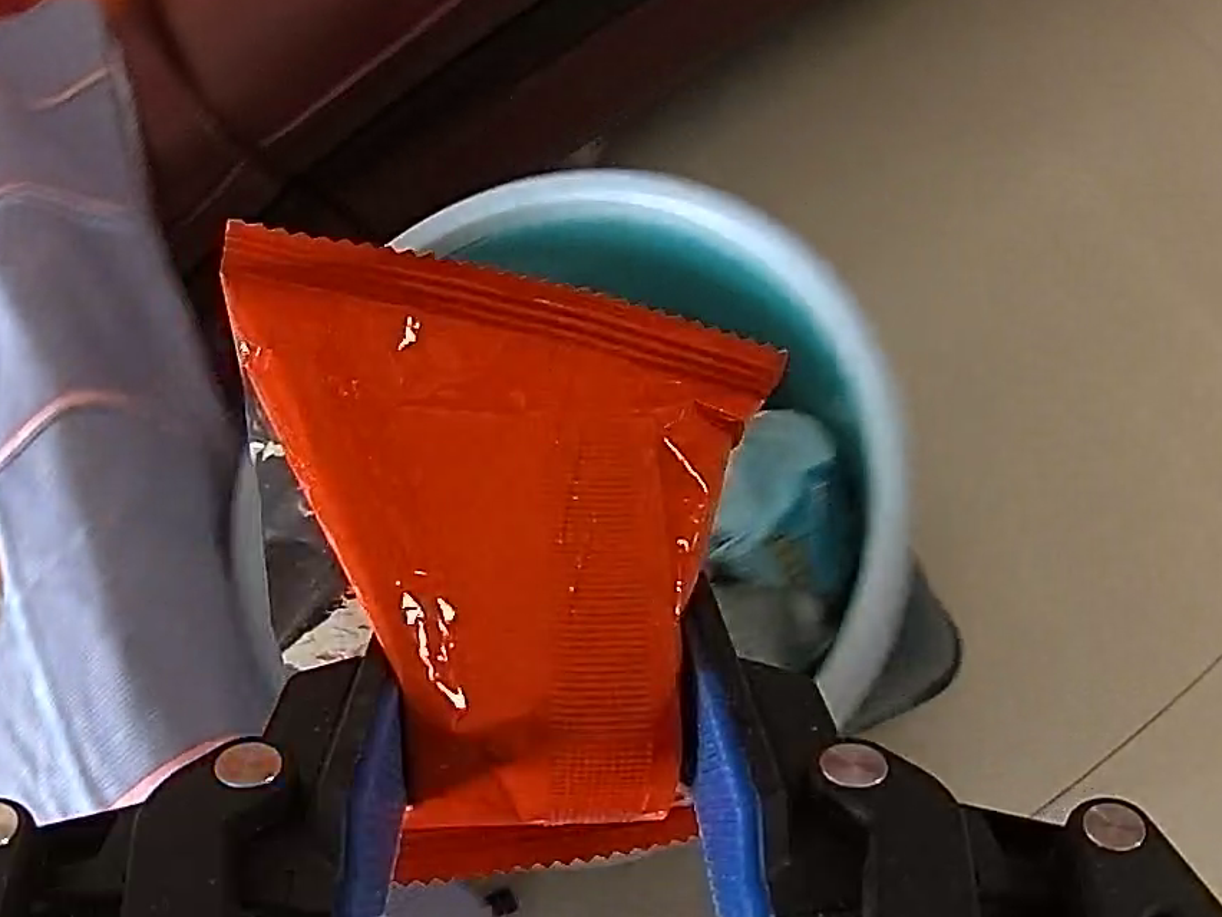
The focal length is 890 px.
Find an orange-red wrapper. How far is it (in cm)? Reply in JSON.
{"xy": [508, 457], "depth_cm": 10.3}
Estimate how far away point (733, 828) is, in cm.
7.4
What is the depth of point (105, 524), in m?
0.266
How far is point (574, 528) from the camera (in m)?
0.102
